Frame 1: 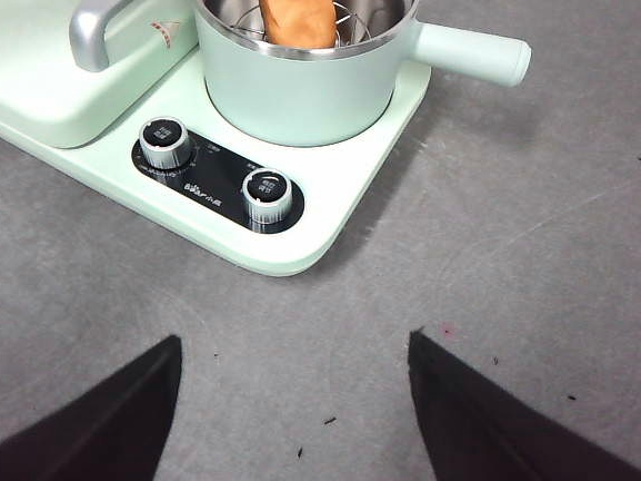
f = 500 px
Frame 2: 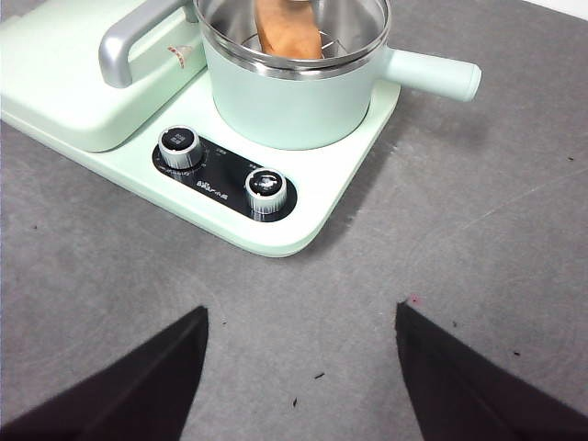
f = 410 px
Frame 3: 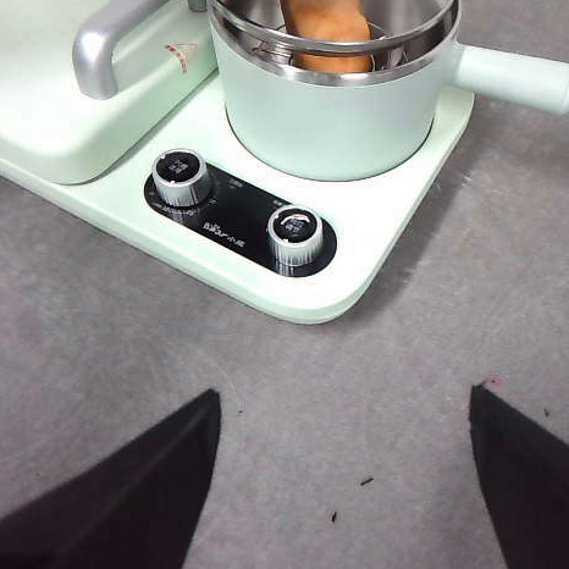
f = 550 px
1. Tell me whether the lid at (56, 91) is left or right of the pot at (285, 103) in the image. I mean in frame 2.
left
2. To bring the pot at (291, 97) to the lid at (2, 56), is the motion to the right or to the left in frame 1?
left
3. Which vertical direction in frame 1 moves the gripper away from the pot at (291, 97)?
down
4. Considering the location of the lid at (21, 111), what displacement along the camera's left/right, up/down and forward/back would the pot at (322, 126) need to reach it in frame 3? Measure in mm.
left 187 / up 12 / forward 13
